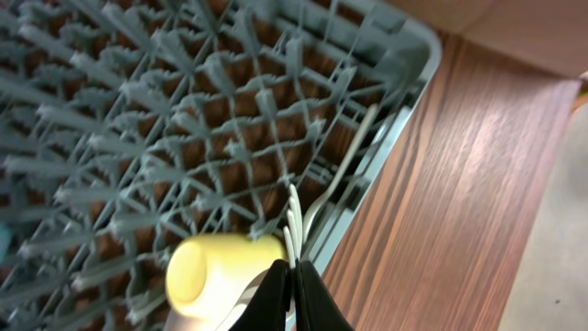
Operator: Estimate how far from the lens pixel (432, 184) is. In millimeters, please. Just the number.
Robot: 340
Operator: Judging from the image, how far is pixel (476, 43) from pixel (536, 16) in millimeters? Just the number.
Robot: 71
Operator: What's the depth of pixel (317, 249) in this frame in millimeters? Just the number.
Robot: 239
